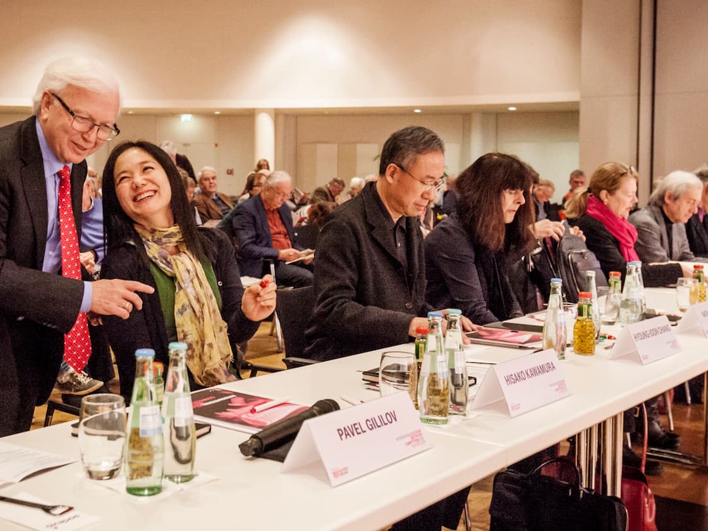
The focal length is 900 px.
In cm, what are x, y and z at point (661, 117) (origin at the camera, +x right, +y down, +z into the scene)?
(389, -187, 1130)

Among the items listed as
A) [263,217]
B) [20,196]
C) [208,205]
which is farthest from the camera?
[208,205]

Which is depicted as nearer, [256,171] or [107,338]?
[107,338]

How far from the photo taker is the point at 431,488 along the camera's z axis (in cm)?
148

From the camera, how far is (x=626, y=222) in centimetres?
472

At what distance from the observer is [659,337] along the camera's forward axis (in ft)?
8.67

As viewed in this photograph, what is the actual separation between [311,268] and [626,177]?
3280 mm

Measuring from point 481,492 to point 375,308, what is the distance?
3.69 feet

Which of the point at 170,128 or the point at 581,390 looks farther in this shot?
the point at 170,128

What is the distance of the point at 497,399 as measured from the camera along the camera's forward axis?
197 centimetres

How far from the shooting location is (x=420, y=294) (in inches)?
120

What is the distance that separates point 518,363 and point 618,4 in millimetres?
10477

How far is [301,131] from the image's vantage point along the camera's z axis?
15354 mm

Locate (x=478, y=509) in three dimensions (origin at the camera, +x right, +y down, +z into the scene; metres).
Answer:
(0.45, 0.88, 3.25)

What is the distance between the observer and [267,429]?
5.39ft

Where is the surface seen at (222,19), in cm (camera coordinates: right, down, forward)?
(-201, -377, 1376)

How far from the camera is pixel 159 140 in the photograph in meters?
15.7

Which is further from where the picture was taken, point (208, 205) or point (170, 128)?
point (170, 128)

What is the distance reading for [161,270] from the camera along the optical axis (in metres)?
2.58

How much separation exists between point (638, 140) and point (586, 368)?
9698 mm

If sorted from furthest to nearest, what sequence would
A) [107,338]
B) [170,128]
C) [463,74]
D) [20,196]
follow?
[170,128]
[463,74]
[107,338]
[20,196]

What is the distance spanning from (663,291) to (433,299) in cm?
155

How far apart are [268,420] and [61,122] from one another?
878mm
